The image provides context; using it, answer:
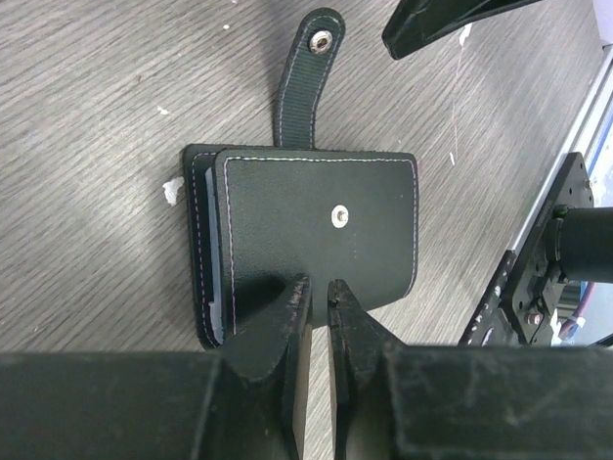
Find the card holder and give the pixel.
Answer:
(316, 226)

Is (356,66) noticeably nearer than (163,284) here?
No

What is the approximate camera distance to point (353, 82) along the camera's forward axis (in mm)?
209

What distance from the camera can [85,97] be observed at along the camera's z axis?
0.439ft

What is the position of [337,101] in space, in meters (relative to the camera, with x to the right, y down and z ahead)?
(0.015, -0.062, 0.203)

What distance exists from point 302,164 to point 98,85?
0.07m

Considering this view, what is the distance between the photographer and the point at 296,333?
93 mm

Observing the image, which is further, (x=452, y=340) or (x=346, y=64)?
(x=452, y=340)

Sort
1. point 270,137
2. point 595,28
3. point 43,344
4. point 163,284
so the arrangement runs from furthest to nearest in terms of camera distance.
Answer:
1. point 595,28
2. point 270,137
3. point 163,284
4. point 43,344

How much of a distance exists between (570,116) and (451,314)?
10.72 inches

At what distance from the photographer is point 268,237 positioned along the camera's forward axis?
147mm

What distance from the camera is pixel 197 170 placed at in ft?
0.48

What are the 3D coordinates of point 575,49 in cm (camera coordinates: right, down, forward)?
(27.2, -18.2, 41.3)

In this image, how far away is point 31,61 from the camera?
125mm

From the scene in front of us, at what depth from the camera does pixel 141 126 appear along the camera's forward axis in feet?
0.47

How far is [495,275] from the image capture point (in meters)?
0.31

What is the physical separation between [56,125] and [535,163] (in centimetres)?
34.8
